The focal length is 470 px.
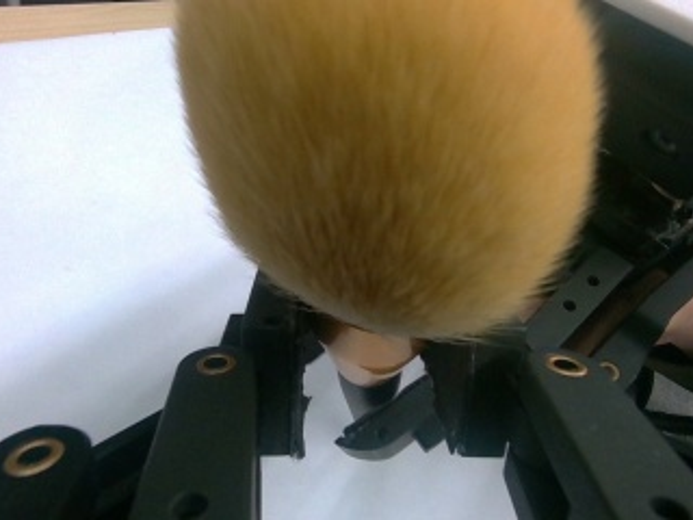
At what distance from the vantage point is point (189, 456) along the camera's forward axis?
54 millimetres

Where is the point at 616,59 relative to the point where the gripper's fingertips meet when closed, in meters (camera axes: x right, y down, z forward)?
(0.065, -0.058, 0.010)

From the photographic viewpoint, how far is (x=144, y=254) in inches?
9.68

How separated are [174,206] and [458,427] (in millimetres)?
241

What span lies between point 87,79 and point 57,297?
212 millimetres

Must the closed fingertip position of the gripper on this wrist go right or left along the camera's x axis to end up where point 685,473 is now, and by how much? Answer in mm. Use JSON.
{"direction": "right", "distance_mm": 34}

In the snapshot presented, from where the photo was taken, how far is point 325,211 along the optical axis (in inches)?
2.10

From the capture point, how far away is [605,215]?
0.437 ft

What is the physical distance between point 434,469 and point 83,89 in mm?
340

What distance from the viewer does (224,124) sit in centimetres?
5.2

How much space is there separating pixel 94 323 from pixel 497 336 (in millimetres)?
190

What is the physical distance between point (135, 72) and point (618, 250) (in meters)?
0.377

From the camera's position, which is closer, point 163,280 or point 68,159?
point 163,280

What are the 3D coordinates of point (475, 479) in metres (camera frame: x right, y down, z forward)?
(0.061, 0.105, 0.228)

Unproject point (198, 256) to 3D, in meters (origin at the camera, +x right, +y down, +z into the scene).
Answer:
(-0.084, -0.002, 0.260)

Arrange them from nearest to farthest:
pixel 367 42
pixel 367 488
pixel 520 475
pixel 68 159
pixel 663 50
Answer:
pixel 367 42 → pixel 520 475 → pixel 663 50 → pixel 367 488 → pixel 68 159

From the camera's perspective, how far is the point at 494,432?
83mm

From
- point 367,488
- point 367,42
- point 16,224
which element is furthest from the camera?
point 16,224

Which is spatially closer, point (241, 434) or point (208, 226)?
point (241, 434)

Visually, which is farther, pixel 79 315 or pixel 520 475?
pixel 79 315

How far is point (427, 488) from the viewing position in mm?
215

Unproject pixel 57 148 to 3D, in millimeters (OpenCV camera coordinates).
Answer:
(-179, -69, 278)

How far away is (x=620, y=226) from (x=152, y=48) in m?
0.416

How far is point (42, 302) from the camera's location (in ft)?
0.670

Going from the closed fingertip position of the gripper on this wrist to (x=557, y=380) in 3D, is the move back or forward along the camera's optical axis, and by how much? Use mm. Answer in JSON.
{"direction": "back", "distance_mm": 42}

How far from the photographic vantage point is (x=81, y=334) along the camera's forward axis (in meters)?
0.201

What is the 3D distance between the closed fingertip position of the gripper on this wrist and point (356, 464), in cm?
12.9
